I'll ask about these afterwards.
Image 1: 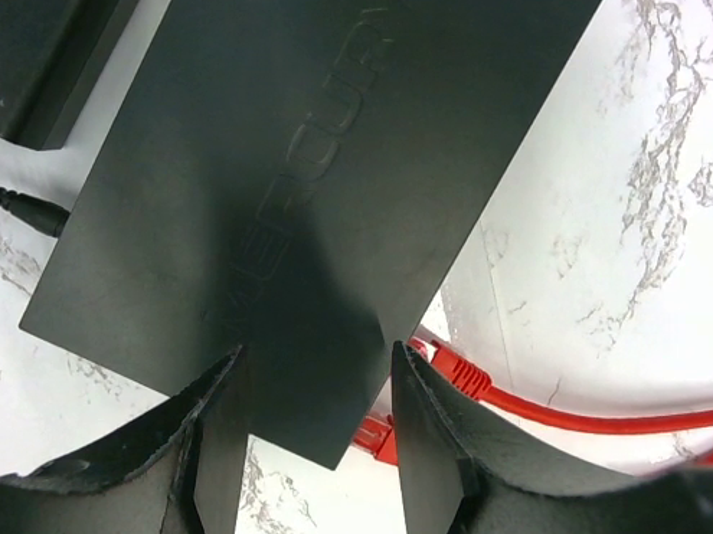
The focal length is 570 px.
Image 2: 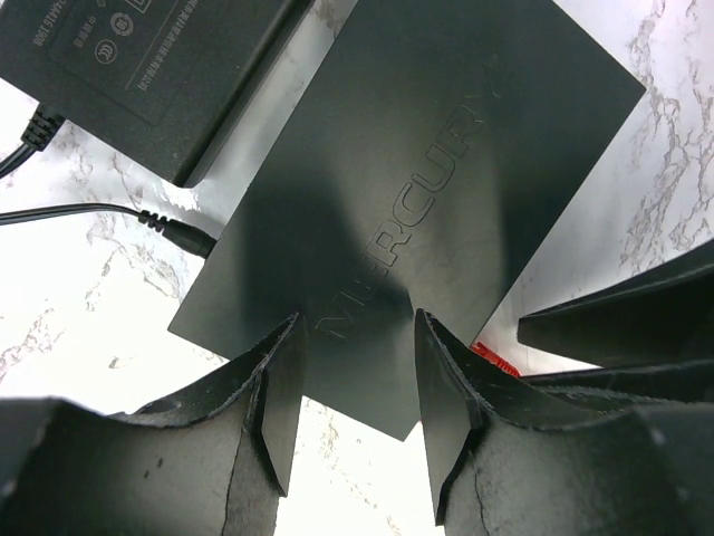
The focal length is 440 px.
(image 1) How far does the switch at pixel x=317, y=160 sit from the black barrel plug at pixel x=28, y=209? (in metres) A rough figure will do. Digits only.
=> 0.08
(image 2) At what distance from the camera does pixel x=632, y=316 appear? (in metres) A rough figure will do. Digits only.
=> 0.15
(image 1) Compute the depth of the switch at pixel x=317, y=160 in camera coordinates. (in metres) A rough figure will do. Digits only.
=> 0.15
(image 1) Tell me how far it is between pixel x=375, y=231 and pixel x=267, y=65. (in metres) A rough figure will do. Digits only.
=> 0.05
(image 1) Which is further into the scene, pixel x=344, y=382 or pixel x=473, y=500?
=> pixel x=344, y=382
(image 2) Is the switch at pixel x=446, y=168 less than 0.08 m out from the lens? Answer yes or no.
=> no
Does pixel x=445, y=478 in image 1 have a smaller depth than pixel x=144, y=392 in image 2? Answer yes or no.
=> yes
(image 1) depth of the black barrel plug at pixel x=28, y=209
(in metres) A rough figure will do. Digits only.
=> 0.15
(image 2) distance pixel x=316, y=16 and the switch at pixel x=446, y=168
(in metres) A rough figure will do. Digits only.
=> 0.07
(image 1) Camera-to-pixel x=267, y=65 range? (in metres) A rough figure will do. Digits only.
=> 0.15
